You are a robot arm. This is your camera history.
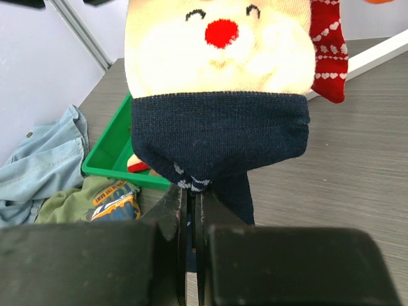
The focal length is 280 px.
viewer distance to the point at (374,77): 474 mm
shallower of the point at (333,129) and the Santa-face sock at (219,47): The Santa-face sock at (219,47)
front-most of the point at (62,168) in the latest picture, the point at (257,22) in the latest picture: The point at (257,22) in the latest picture
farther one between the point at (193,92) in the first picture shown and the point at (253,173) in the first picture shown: The point at (253,173) in the first picture shown
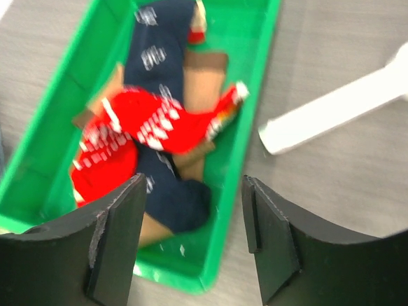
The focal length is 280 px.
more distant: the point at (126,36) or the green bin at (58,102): The point at (126,36)
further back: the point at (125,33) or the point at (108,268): The point at (125,33)
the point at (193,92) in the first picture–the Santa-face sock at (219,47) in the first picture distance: 19 mm
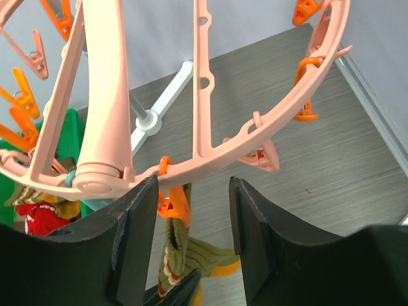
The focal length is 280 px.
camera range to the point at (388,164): 500 mm
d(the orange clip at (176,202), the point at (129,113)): 69 mm
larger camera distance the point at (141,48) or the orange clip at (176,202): The point at (141,48)
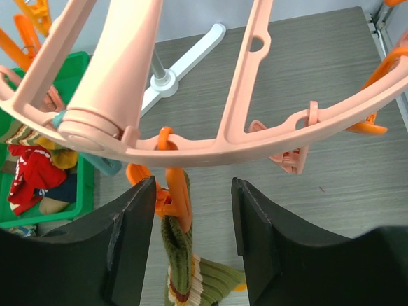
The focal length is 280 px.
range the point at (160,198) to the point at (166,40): 580 mm
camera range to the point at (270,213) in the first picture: 397 mm
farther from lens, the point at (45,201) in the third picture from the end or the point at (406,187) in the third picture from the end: The point at (45,201) in the third picture from the end
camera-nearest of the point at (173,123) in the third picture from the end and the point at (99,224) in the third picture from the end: The point at (99,224) in the third picture from the end
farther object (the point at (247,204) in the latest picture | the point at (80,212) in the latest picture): The point at (80,212) in the latest picture
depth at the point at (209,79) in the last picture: 598 mm
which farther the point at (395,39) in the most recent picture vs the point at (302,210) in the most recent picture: The point at (395,39) in the most recent picture
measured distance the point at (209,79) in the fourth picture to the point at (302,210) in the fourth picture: 330 mm
